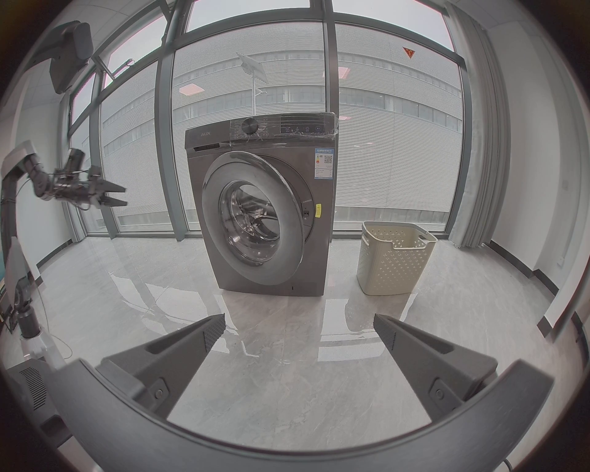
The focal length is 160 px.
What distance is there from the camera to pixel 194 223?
1498mm

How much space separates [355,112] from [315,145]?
34.76 inches

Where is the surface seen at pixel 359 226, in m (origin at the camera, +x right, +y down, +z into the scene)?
(0.598, -0.080, 1.426)

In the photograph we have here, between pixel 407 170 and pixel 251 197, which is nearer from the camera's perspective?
pixel 251 197

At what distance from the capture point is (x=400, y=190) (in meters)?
1.25

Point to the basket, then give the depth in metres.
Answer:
[394, 258], 0.673 metres

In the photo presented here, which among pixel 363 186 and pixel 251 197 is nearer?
pixel 251 197

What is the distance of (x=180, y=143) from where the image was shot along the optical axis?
1.14 meters

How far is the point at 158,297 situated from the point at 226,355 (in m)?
0.60

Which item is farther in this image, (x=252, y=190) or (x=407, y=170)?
(x=407, y=170)

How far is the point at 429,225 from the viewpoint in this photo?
1.40 m

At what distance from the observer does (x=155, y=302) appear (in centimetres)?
70.0

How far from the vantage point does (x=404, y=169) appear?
1.17m

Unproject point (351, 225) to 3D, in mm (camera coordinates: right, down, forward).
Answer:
(514, -96, 1421)

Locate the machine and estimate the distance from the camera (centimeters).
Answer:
(265, 209), 62.7 centimeters

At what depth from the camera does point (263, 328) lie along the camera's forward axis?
2.097ft

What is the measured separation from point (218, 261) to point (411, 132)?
170.3 cm

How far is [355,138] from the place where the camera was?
3.539 feet

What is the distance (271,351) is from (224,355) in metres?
0.19
